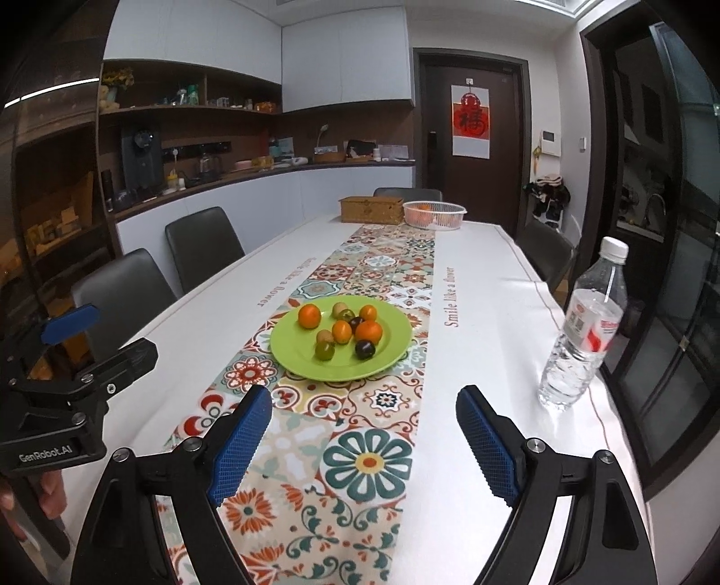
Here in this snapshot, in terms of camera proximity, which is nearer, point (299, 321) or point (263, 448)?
point (263, 448)

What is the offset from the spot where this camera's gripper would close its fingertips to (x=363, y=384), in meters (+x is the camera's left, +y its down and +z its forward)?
(0.003, 0.061, 0.223)

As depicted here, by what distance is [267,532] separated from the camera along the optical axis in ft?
0.60

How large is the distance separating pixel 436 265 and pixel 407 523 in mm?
605

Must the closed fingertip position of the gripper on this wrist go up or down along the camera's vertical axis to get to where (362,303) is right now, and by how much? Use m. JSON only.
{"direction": "up", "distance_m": 0.049}

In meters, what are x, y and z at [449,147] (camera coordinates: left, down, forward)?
(-0.727, -1.393, 2.006)

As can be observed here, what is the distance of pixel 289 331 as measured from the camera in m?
0.44

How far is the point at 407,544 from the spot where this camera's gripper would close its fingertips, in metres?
0.18

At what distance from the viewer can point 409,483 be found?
23.0cm

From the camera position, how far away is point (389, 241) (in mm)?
873

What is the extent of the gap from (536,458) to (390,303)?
47.4cm

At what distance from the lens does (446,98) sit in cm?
178.5

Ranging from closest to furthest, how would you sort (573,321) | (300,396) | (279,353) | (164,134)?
(573,321) → (300,396) → (279,353) → (164,134)

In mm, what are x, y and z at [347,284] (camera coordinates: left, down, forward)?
(38, -56, 611)

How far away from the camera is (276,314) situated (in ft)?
1.69

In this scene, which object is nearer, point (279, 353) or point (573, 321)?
point (573, 321)

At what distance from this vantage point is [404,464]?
9.88 inches

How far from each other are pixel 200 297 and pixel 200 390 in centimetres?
33.5

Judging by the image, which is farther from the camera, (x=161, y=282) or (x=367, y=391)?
(x=161, y=282)

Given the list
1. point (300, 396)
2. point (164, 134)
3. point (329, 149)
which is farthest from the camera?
point (329, 149)

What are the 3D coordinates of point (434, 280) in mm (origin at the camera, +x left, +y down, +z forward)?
(-160, -67, 618)

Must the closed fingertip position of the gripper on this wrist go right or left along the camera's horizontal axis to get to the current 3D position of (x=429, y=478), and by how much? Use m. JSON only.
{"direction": "right", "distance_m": 0.063}

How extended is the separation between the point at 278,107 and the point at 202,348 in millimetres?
2232

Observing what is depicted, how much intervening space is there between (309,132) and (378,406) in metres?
2.42

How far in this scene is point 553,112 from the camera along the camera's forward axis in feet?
4.66

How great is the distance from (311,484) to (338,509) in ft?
0.13

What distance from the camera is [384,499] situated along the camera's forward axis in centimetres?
21.7
